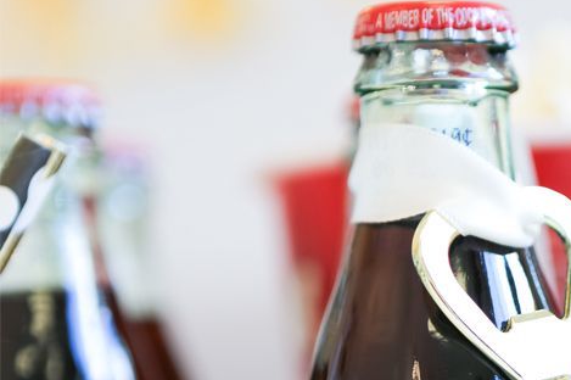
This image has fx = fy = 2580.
Q1. Looking at this photo, what's the depth of the red bottle cap at (x=434, y=23)?
A. 27.3 cm B. 43.6 cm C. 69.7 cm
A1. B. 43.6 cm

Q2. When you look at this picture and think about how far things are from the camera, which would you say is nearer, pixel (x=452, y=60) or pixel (x=147, y=65)?
A. pixel (x=452, y=60) B. pixel (x=147, y=65)
A2. A. pixel (x=452, y=60)

Q3. Compute the depth of pixel (x=28, y=93) in camera coordinates.
A. 22.8 cm B. 10.4 cm C. 50.2 cm
A3. C. 50.2 cm

Q4. Tell me the distance from the viewpoint to pixel (x=343, y=347).
A. 22.6 cm B. 45.3 cm
A4. B. 45.3 cm

Q5. Please estimate how far the red bottle cap at (x=434, y=23) lies from pixel (x=343, y=347).
A. 8.9 cm B. 5.8 cm C. 13.5 cm
A5. B. 5.8 cm

